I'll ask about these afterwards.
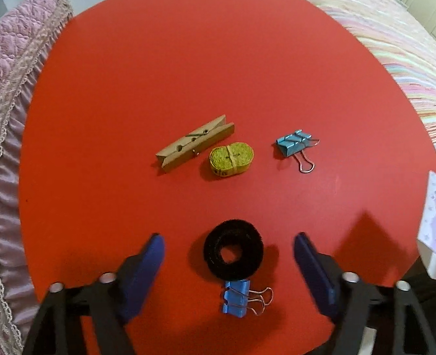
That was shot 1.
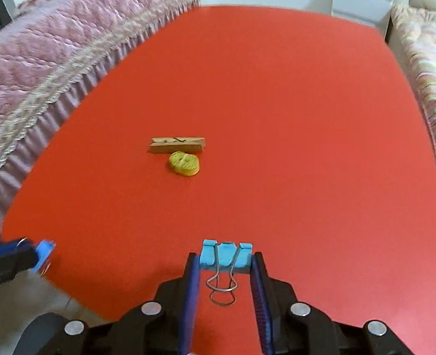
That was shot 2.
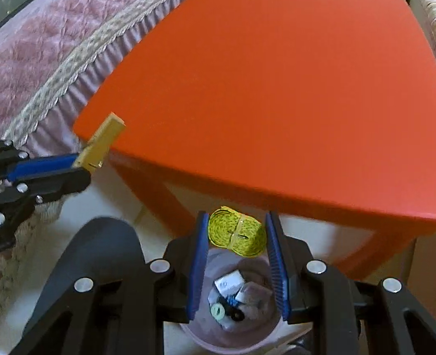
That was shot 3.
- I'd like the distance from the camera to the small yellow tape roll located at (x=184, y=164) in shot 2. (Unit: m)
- Somewhere near 0.252 meters.
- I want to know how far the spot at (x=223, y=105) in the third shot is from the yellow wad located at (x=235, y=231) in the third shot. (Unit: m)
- ~0.206 meters
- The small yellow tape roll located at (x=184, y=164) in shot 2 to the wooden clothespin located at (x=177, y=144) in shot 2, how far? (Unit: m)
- It comes to 0.030 meters.
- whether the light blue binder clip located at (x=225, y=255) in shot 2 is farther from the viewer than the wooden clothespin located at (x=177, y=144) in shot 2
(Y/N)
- N
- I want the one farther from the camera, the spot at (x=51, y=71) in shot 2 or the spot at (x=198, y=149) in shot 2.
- My answer is the spot at (x=51, y=71) in shot 2.
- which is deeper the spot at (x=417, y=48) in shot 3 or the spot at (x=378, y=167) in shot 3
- It's the spot at (x=417, y=48) in shot 3.
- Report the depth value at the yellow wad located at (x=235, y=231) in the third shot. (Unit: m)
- 0.116 meters from the camera.
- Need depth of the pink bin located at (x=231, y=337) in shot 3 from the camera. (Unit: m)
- Somewhere near 0.501 meters.
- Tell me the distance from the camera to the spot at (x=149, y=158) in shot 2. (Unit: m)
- It's roughly 0.278 meters from the lens.
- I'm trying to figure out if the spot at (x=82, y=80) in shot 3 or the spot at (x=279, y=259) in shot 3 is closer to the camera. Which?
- The spot at (x=279, y=259) in shot 3, it seems.
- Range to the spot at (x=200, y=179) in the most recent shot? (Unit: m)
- Close to 0.258 meters.
